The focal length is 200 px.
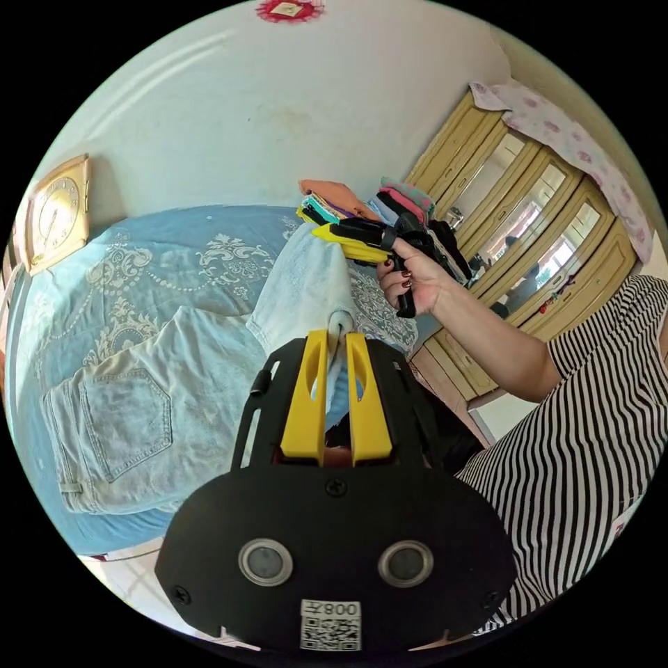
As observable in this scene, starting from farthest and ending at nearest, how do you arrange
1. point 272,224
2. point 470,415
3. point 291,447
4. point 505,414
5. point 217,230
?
point 470,415, point 505,414, point 272,224, point 217,230, point 291,447

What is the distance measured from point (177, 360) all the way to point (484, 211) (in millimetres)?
2061

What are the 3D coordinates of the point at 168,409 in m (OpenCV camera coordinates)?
(-0.333, 0.134, 0.285)

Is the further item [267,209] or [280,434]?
[267,209]

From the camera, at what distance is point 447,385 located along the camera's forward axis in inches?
72.34

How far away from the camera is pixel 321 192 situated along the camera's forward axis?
924 mm

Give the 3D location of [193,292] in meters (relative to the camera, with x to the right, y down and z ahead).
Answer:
(-0.423, -0.143, 0.471)

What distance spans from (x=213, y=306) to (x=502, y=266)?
195.2cm

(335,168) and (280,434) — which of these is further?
(335,168)

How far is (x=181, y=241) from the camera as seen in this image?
0.539 metres

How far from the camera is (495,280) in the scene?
4.313 feet

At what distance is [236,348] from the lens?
0.441 meters

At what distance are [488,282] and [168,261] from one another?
208.7 centimetres

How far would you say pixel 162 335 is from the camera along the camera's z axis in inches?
13.43

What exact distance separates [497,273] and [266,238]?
174.7 centimetres

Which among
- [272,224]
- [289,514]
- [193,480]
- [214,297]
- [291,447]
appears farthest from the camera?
[272,224]

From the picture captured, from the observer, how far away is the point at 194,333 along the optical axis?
393 millimetres

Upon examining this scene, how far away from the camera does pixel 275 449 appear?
2.44 inches

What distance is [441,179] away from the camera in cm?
119.2

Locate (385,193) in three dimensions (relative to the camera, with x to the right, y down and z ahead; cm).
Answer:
(35.7, -110.7, 120.4)

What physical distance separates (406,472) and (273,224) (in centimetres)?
108.6

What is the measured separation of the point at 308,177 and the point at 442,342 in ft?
5.972

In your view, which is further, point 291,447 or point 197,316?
point 197,316
